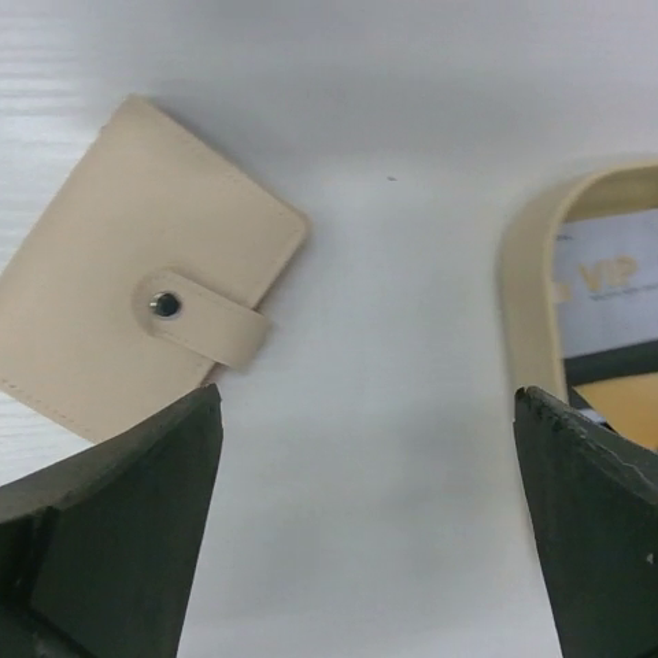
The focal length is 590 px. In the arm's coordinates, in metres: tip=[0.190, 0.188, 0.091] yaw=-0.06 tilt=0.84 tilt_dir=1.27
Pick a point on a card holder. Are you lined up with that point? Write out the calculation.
Card holder: pixel (115, 314)
Spot straight below the gripper: (312, 355)
Error right in the image ≈ -0.068 m
Error up in the image ≈ 0.019 m
Image right, in the arm's axes = (cos(yaw), sin(yaw)) = (cos(-0.06), sin(-0.06)) = (0.998, -0.060)
Image up, in the arm's axes = (-sin(yaw), cos(yaw)) = (0.060, 0.998)
Move = error right × image right + error up × image up = -0.068 × (0.998, -0.060) + 0.019 × (0.060, 0.998) = (-0.067, 0.023) m
Goal = tip + move = (0.190, 0.188) + (-0.067, 0.023) = (0.123, 0.211) m
Length of the move = √((-0.067)² + 0.023²) = 0.071 m
Lined up (within 0.02 m)? 0.071 ≥ 0.02, so no
